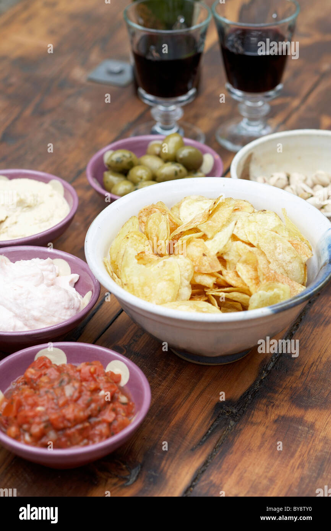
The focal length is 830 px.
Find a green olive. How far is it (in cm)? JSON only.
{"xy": [122, 160], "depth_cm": 77.2}
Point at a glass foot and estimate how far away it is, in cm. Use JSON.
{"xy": [175, 128], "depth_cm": 88.0}
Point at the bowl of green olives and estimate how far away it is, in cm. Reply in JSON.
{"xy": [150, 163], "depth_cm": 77.8}
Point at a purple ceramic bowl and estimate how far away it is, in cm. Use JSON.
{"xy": [139, 151], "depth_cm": 81.9}
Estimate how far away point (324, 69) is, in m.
0.976
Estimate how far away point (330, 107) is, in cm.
91.3
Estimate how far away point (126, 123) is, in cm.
89.1
